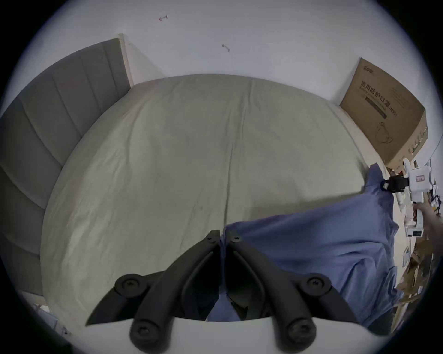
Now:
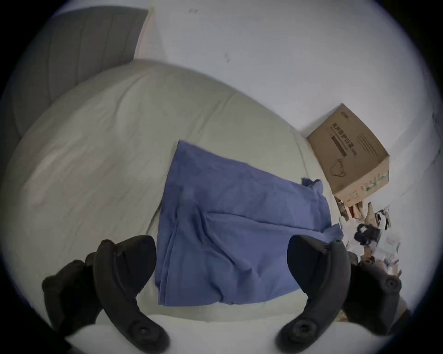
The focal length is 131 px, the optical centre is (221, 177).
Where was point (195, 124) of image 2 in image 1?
[227, 139]
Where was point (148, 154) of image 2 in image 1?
[185, 205]
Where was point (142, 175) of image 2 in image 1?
[186, 237]
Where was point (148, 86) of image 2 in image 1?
[155, 111]
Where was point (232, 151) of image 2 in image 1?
[284, 160]
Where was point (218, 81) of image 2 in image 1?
[228, 75]
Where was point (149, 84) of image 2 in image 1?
[155, 107]
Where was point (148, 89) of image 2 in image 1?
[156, 115]
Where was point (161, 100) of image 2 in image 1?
[175, 122]
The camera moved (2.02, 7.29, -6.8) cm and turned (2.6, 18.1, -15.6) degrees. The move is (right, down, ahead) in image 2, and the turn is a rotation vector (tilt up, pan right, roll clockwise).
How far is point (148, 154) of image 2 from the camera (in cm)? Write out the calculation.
Match in image 1: (185, 205)
Lens distortion: too large to triangulate
Estimated depth ≈ 23.3 cm
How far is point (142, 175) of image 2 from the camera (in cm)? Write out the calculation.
Match in image 1: (186, 237)
Lens distortion: too large to triangulate
Estimated depth ≈ 20.7 cm
